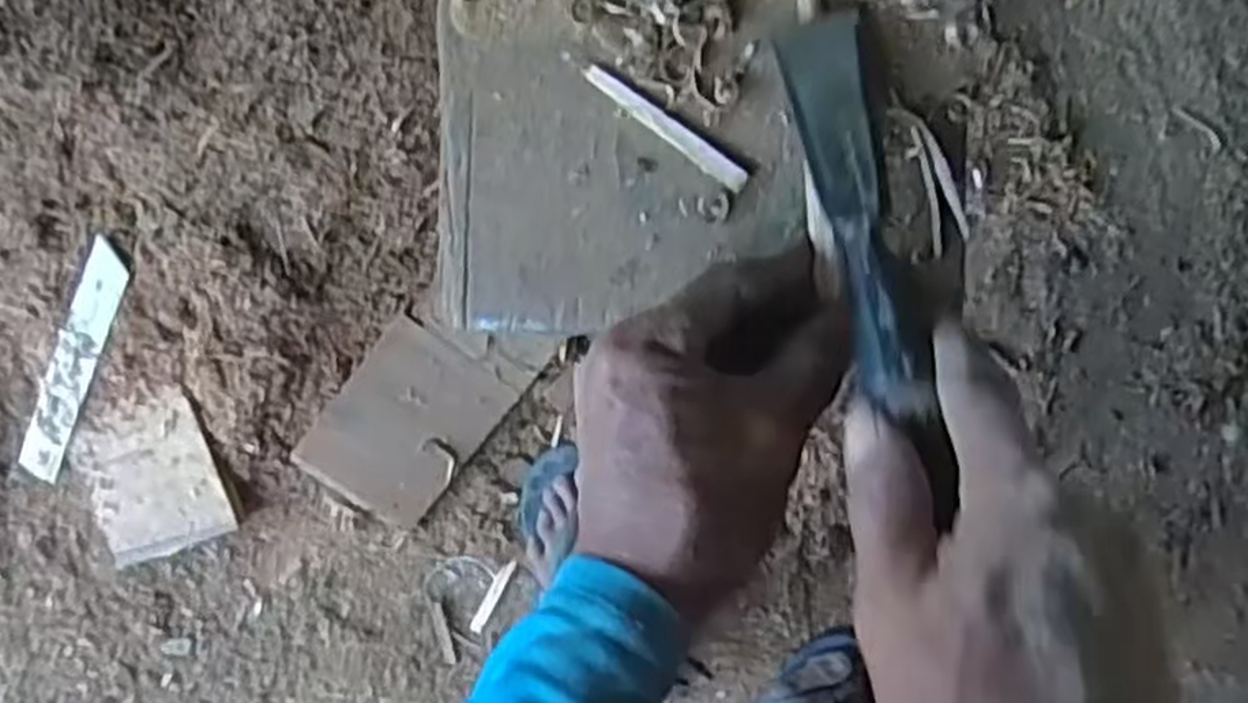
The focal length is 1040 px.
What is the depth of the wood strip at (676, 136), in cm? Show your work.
Edges: (585, 66), (745, 185)
True size: about 7.7 cm
Size in pixels = sqrt((745 - 585)^2 + (185 - 66)^2) = 199 px
Distance = focal length * true size / size in pixels = 1040 * 7.7 / 199 = 40.2 cm
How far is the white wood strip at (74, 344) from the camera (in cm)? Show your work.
Edges: (115, 246), (33, 475)
True size: about 24.1 cm
Size in pixels = sqrt((115 - 33)^2 + (475 - 246)^2) = 243 px
Distance = focal length * true size / size in pixels = 1040 * 24.1 / 243 = 103.1 cm
